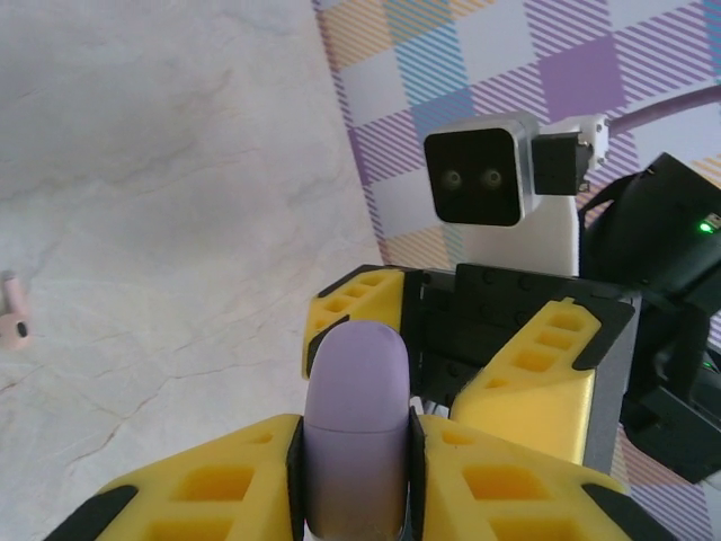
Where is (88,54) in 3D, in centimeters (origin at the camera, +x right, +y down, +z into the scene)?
(-15.5, -12.6, 25.5)

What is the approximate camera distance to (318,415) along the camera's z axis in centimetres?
7.9

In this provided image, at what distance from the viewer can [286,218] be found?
416 mm

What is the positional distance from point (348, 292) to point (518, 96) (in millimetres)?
518

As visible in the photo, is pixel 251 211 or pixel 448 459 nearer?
pixel 448 459

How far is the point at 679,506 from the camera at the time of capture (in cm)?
62.7

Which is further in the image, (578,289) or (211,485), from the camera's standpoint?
(578,289)

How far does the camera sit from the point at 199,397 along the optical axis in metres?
0.277

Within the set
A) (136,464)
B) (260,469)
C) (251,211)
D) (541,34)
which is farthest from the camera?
(541,34)

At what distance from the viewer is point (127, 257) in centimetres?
25.1

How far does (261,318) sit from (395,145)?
0.407 m

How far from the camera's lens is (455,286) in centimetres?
20.4

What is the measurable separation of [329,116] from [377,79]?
0.144 m

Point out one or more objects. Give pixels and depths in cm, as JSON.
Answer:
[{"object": "small green light", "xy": [705, 225], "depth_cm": 19.8}]

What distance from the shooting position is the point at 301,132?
18.90 inches

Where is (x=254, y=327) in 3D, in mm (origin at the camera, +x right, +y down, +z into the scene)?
(-77, 42, 340)

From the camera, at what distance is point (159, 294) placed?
0.266m

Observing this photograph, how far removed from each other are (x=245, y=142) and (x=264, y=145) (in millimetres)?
28
